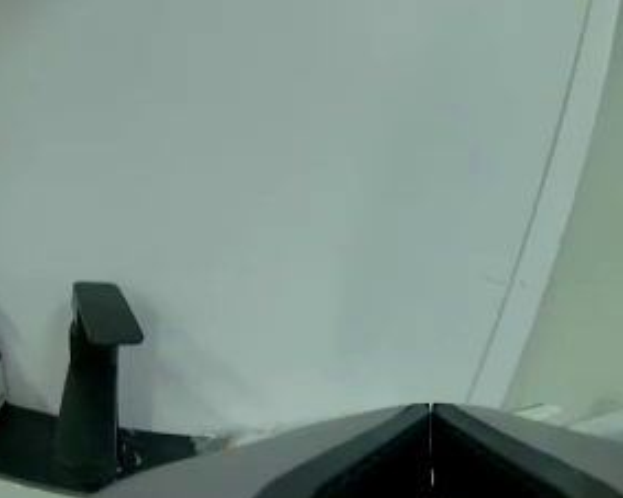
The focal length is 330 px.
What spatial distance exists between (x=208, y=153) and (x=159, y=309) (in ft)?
0.553

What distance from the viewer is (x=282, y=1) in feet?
1.018

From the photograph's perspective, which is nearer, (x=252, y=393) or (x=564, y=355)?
(x=252, y=393)

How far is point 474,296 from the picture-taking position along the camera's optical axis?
44.1cm

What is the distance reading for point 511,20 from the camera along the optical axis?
1.149 ft

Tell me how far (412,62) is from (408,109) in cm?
5.7

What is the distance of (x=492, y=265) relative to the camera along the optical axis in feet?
1.421

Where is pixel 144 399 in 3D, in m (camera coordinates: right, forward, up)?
(-0.202, 0.378, -0.170)

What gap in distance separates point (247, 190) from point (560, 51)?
1.659ft

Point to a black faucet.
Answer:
(93, 382)

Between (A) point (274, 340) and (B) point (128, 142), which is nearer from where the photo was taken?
(B) point (128, 142)

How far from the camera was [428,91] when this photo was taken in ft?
1.180

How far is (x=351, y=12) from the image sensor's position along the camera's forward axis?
12.73 inches

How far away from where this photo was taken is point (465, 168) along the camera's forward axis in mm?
392

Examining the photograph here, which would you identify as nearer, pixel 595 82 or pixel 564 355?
pixel 595 82

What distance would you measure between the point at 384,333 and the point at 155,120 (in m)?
0.356

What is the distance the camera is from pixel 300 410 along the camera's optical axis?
1.387 ft

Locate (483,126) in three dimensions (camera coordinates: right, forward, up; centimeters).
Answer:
(21.8, 38.1, 16.7)
